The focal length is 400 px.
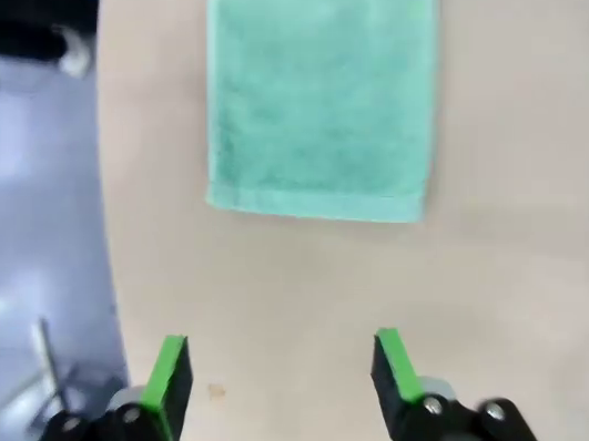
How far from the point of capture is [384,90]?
11.17 inches

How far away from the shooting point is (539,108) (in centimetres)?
26.3

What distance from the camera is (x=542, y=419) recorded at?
0.316 metres

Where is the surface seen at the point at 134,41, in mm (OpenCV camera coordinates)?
(-138, -159, 310)

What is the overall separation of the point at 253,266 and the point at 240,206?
5.3cm

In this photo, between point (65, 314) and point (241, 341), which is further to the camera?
point (65, 314)

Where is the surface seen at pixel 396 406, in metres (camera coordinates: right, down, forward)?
(0.030, 0.053, 0.105)

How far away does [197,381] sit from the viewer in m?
0.375

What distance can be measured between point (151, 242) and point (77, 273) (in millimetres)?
1371

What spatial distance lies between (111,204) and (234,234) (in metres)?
0.126

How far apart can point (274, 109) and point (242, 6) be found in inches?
3.52

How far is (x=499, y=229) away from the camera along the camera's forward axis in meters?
0.291

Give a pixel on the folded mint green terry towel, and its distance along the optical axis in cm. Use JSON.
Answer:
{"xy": [322, 88], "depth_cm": 29.1}

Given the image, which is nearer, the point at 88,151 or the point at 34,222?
the point at 88,151

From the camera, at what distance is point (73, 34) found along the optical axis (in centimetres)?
111.9

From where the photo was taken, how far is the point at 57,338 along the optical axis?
1.587m

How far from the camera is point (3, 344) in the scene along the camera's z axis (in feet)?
5.560

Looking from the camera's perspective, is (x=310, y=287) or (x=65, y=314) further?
(x=65, y=314)
